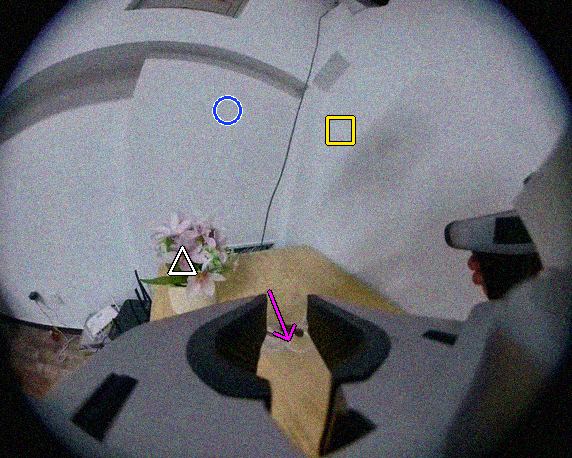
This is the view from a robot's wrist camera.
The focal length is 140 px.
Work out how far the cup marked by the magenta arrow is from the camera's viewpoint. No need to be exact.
About 23 cm.
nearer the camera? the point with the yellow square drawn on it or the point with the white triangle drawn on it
Looks like the point with the white triangle drawn on it.
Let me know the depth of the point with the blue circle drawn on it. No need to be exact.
Somewhere near 38 cm.
